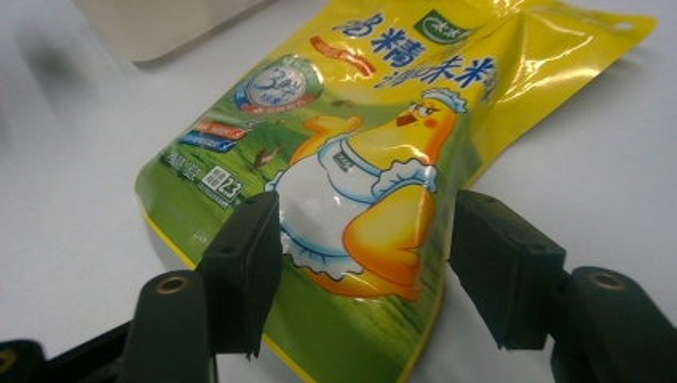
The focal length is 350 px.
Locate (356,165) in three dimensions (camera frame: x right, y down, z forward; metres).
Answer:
(0.006, -0.008, 0.108)

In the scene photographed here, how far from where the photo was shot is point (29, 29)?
276mm

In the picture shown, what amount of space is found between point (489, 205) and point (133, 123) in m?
0.187

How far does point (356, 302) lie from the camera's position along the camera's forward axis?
91 millimetres

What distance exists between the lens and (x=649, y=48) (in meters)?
0.160

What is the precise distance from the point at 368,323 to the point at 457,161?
59 millimetres

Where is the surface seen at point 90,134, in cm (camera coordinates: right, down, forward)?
(-13.7, -3.1, 19.0)

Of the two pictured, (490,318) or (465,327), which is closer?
(490,318)

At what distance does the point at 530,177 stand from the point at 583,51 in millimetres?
55

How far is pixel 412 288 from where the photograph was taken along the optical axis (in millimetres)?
92

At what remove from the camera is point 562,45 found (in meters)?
0.138

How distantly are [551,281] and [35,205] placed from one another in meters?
0.212

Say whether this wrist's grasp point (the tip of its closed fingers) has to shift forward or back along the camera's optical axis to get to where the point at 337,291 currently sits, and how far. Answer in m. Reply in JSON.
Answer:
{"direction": "back", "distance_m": 0.020}

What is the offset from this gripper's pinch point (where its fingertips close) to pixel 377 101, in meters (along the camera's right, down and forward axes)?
(0.007, -0.042, 0.024)

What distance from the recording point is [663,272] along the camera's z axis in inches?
4.17

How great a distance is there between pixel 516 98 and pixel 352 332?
0.362 ft

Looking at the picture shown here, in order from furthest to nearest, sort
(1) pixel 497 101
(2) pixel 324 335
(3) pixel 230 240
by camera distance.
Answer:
(1) pixel 497 101 → (2) pixel 324 335 → (3) pixel 230 240

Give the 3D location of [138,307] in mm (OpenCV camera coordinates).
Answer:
(-33, 19, 56)

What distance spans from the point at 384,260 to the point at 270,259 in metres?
0.032

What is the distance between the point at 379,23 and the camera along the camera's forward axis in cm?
17.6

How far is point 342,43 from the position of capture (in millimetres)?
169

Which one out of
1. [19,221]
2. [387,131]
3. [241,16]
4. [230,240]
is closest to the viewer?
[230,240]

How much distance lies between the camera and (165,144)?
0.176 metres

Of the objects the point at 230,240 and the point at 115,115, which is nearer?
the point at 230,240

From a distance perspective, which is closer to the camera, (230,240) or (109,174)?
(230,240)

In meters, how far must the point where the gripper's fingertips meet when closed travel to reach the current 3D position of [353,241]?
0.018

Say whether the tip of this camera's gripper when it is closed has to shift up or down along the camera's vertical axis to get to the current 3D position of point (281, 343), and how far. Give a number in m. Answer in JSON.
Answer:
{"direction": "down", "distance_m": 0.034}
